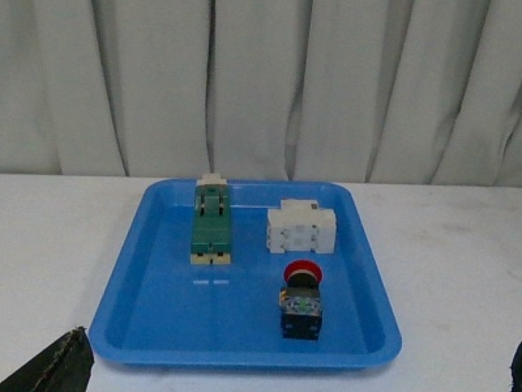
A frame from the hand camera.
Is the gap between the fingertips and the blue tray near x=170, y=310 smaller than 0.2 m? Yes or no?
no
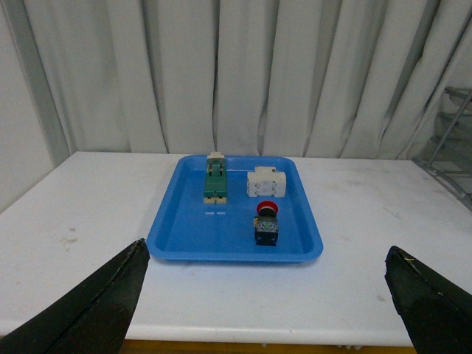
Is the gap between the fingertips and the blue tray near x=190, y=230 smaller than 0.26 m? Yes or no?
no
